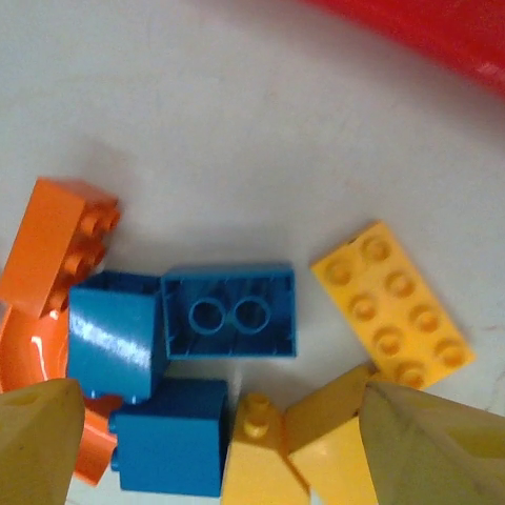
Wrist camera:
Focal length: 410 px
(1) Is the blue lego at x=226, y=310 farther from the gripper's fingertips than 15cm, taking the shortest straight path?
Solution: No.
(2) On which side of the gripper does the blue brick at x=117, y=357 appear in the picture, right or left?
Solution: Left.
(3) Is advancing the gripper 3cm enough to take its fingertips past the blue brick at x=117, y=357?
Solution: No.
